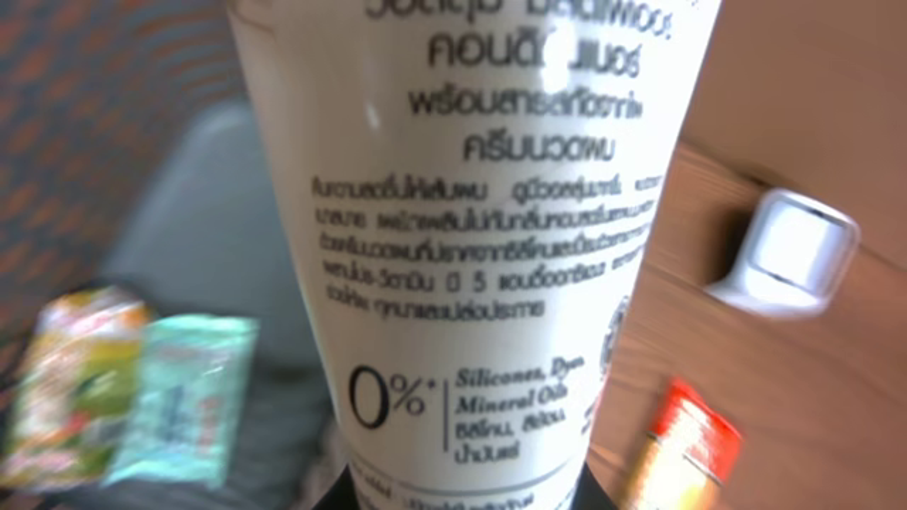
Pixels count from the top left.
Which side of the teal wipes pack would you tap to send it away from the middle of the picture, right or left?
Right
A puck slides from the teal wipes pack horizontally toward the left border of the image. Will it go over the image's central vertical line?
No
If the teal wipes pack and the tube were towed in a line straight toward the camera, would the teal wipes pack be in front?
No
